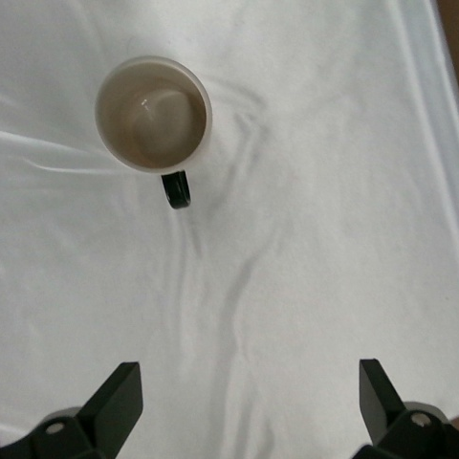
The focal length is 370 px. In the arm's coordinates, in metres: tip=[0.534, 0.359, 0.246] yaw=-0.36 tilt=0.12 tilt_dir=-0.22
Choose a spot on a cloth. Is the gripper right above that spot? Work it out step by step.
Cloth: at (332, 244)
Spot straight below the gripper: (236, 263)
Error right in the picture ~ 0.110 m
Error up in the picture ~ 0.018 m
Picture right, in the arm's axes = (cos(yaw), sin(yaw)) = (cos(-0.36), sin(-0.36)) = (0.936, -0.352)
Picture up, in the arm's axes = (-sin(yaw), cos(yaw)) = (0.352, 0.936)
Move = error right * picture right + error up * picture up = 0.110 * (0.936, -0.352) + 0.018 * (0.352, 0.936) = (0.109, -0.022) m
Target = tip + move = (0.534, 0.359) + (0.109, -0.022) = (0.643, 0.337) m
Distance to move = sqrt(0.109**2 + (-0.022)**2) = 0.111 m
Lined up (within 0.02 m)? 0.111 >= 0.02, so no
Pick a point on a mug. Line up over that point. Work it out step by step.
Mug: at (153, 107)
Spot straight below the gripper: (236, 263)
Error right in the picture ~ -0.080 m
Error up in the picture ~ 0.164 m
Picture right, in the arm's axes = (cos(yaw), sin(yaw)) = (cos(-0.36), sin(-0.36)) = (0.936, -0.352)
Picture up, in the arm's axes = (-sin(yaw), cos(yaw)) = (0.352, 0.936)
Move = error right * picture right + error up * picture up = -0.080 * (0.936, -0.352) + 0.164 * (0.352, 0.936) = (-0.017, 0.182) m
Target = tip + move = (0.534, 0.359) + (-0.017, 0.182) = (0.517, 0.541) m
Distance to move = sqrt((-0.017)**2 + 0.182**2) = 0.183 m
Lined up before moving (within 0.02 m)? 0.183 >= 0.02, so no
